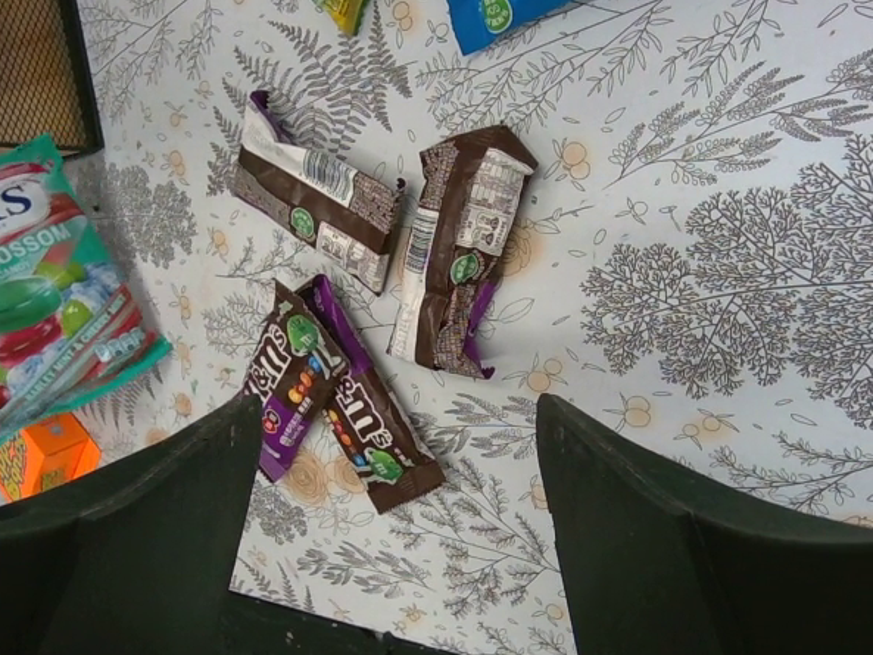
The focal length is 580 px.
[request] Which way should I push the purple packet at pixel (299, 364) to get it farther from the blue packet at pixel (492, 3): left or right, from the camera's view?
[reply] left
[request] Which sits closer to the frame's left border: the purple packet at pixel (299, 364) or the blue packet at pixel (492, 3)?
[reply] the purple packet
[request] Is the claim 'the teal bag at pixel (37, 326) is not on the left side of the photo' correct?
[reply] no
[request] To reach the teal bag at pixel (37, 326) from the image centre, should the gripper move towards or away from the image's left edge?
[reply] towards
